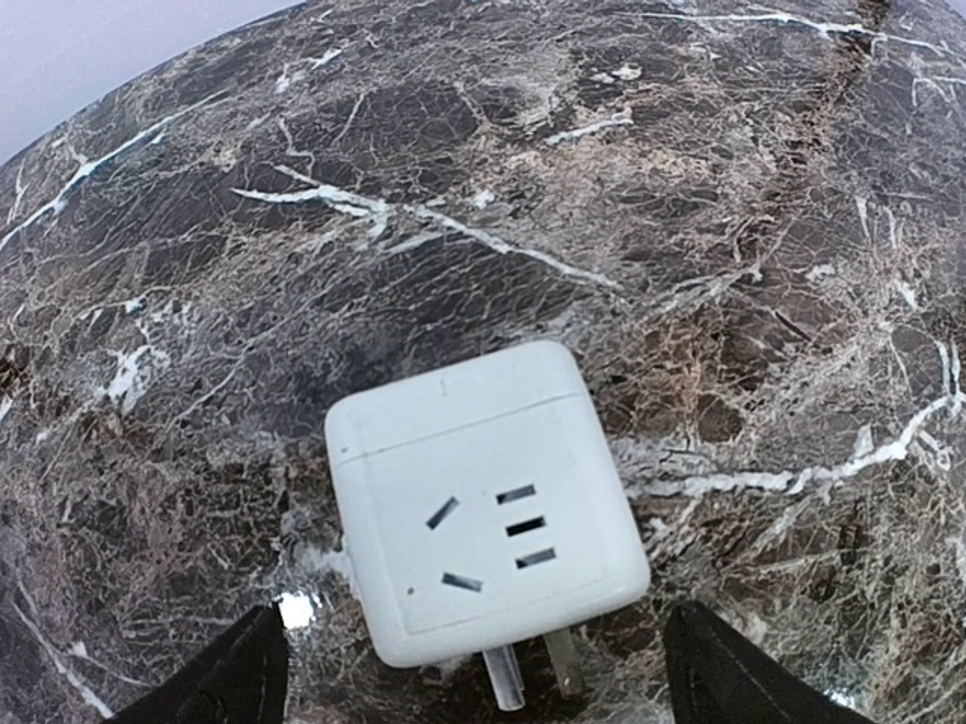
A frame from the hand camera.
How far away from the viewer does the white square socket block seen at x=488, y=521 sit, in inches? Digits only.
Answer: 3.7
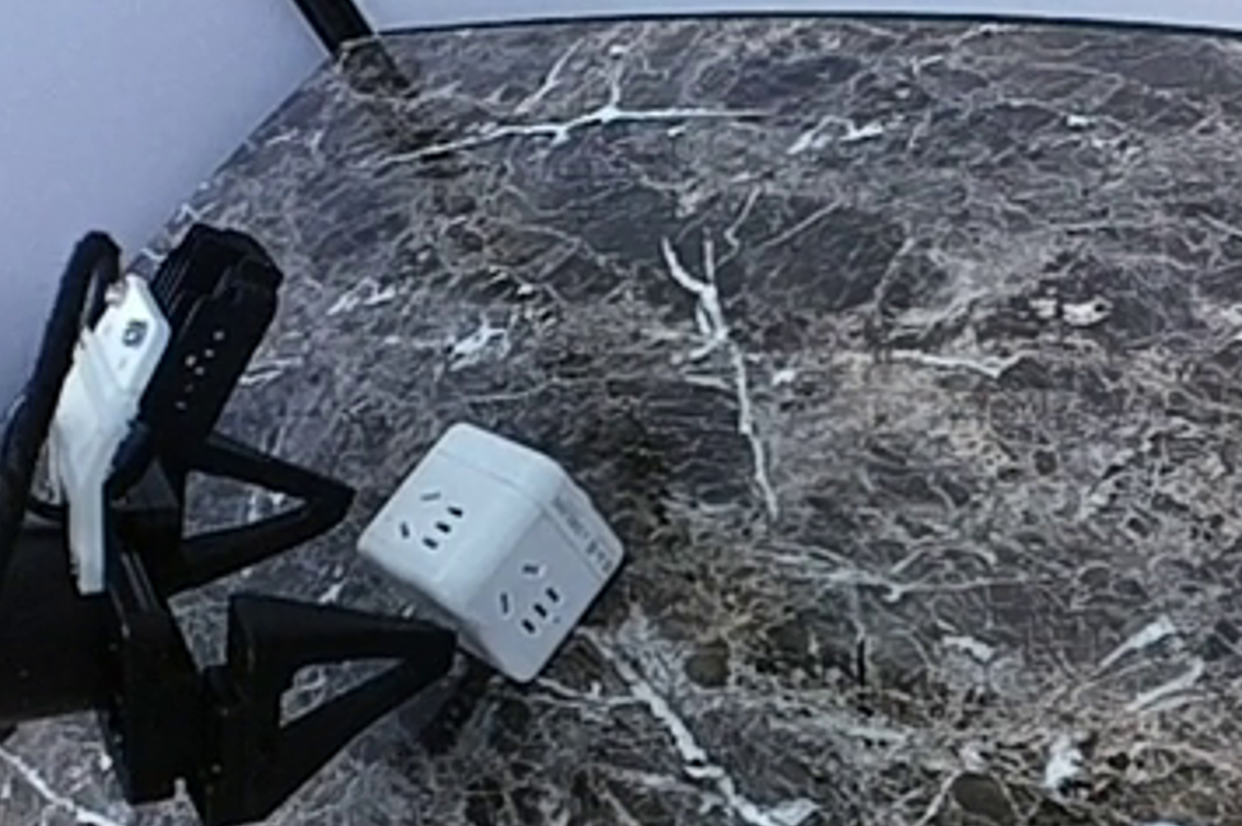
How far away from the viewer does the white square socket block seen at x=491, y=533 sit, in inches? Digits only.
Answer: 14.0
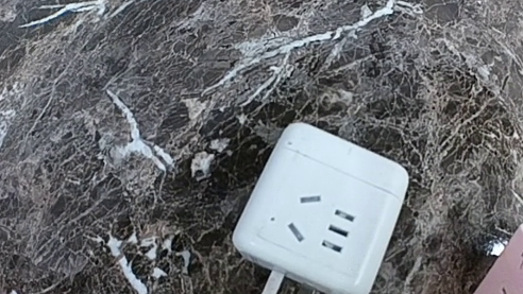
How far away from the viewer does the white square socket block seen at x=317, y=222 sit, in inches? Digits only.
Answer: 5.3
